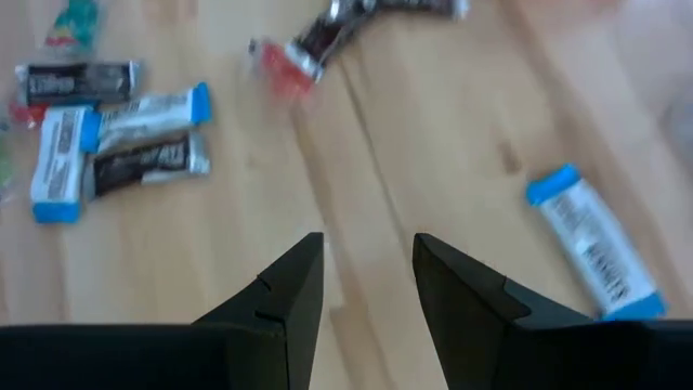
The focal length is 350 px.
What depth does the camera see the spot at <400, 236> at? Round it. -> Roughly 0.22 metres.
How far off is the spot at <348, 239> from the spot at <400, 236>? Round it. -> Roughly 0.03 metres.
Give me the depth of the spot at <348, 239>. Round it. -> Roughly 0.22 metres.
